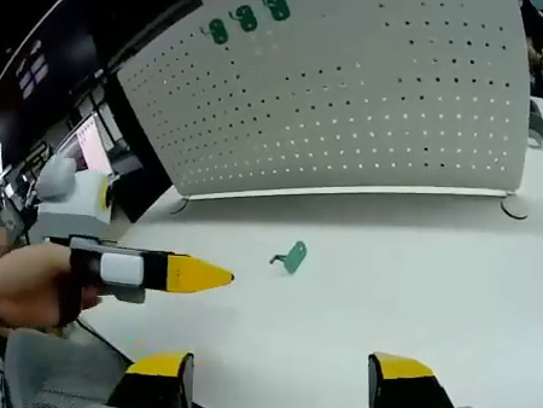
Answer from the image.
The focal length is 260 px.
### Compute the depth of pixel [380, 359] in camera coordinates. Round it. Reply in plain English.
Pixel [380, 359] has a depth from the camera of 3 in.

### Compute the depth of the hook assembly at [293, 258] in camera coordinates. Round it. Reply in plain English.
The hook assembly at [293, 258] has a depth from the camera of 12 in.

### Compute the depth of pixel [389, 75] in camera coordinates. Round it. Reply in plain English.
Pixel [389, 75] has a depth from the camera of 11 in.

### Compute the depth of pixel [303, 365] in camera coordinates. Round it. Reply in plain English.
Pixel [303, 365] has a depth from the camera of 8 in.

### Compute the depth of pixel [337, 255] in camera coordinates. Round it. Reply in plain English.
Pixel [337, 255] has a depth from the camera of 12 in.

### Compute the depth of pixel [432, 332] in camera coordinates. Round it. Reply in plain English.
Pixel [432, 332] has a depth from the camera of 7 in.

